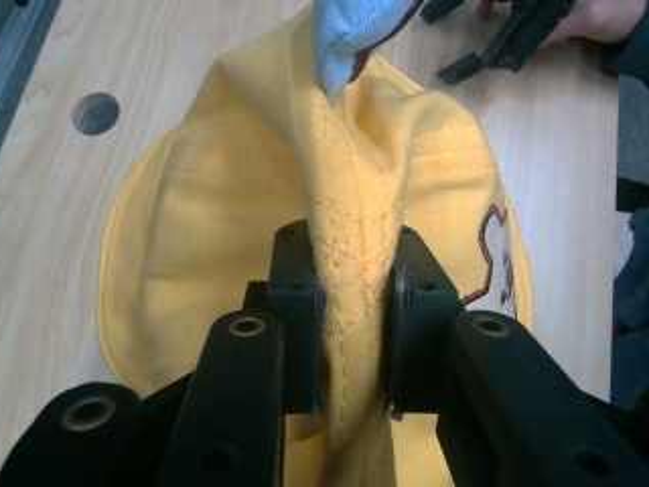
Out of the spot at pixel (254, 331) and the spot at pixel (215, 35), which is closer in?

The spot at pixel (254, 331)

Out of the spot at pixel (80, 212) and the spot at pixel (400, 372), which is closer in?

The spot at pixel (400, 372)

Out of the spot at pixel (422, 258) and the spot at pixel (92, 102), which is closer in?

The spot at pixel (422, 258)

